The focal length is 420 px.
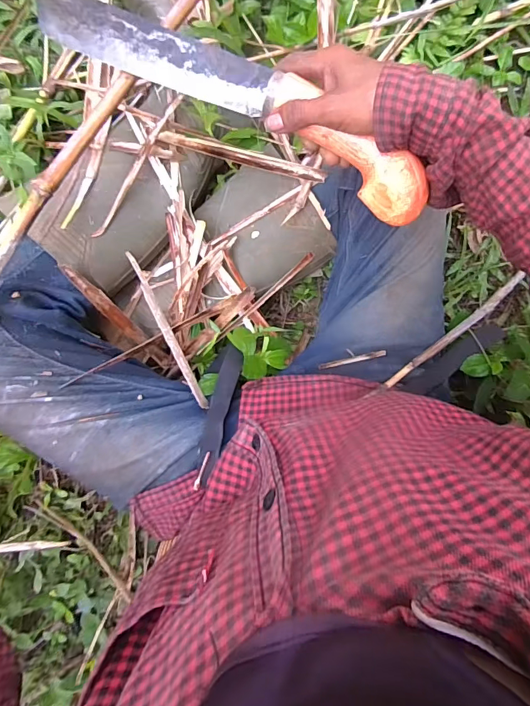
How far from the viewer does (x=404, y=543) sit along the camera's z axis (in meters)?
0.190

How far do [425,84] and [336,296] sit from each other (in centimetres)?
26.5

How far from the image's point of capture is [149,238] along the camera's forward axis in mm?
500

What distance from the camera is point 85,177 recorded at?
47.2 centimetres

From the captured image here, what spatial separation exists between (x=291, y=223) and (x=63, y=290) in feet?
0.854

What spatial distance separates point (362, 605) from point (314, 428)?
15.4 cm

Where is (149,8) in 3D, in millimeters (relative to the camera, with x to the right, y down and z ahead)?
(-140, -419, 457)

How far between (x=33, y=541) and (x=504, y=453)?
25.87 inches

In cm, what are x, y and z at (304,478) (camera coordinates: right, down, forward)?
(2.7, 7.4, 27.8)

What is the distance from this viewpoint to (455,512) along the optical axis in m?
0.205

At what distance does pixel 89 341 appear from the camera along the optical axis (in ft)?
1.617

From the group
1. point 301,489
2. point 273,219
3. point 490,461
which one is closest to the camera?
point 490,461

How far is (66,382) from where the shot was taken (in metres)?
0.454

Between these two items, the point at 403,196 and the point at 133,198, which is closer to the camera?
the point at 403,196

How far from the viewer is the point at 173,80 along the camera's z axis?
1.132 ft

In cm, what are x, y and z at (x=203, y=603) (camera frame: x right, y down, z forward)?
(-2.8, 11.6, 22.9)

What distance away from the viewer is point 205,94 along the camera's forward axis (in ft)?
1.116

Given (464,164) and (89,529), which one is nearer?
(464,164)

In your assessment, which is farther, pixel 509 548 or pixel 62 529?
pixel 62 529

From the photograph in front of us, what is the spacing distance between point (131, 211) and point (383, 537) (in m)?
0.427

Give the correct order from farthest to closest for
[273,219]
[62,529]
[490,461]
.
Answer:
[62,529]
[273,219]
[490,461]

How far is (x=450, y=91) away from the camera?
0.246 meters

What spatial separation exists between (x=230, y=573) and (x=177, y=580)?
43 millimetres
